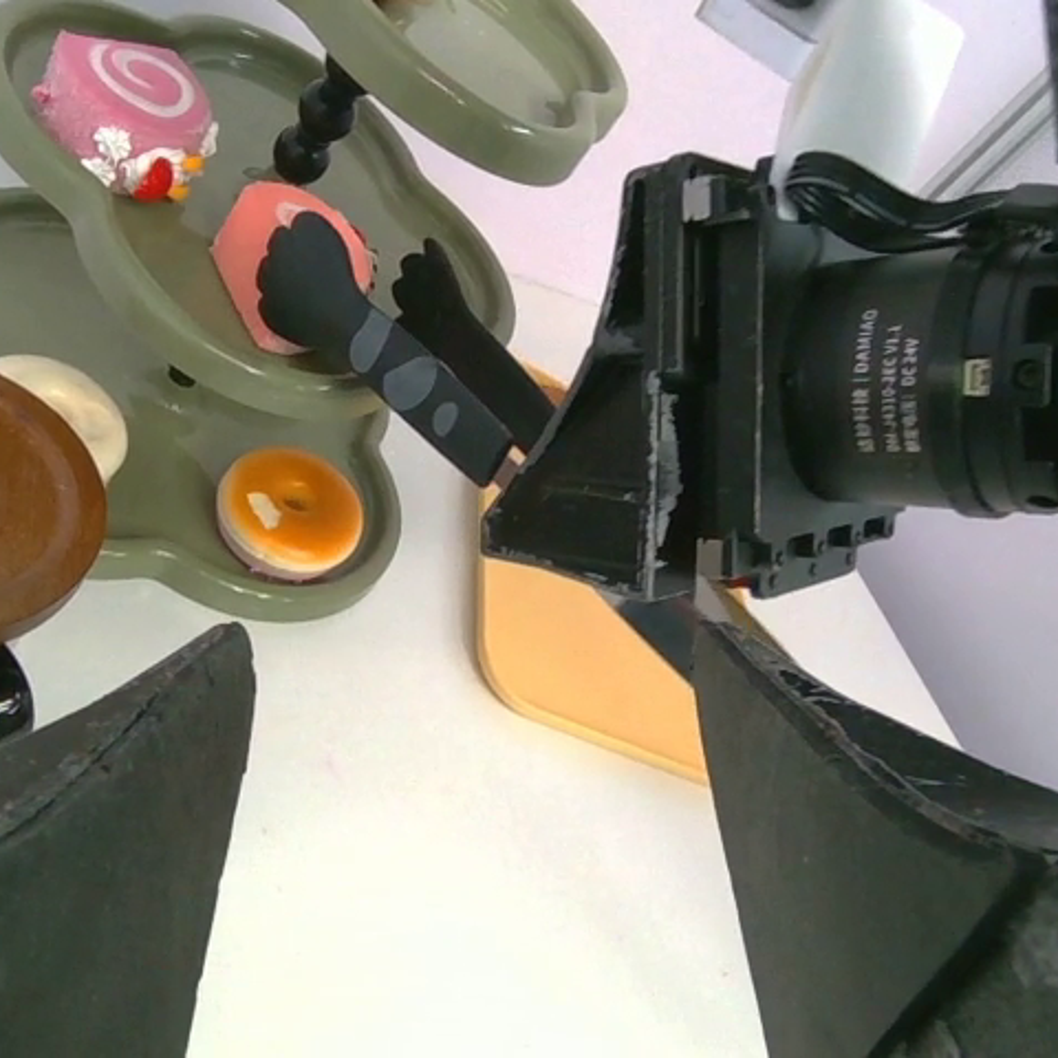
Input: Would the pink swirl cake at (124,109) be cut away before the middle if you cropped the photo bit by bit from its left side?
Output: yes
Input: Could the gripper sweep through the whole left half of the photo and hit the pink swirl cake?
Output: yes
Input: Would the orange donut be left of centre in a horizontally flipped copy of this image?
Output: no
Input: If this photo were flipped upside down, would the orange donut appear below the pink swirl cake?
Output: no
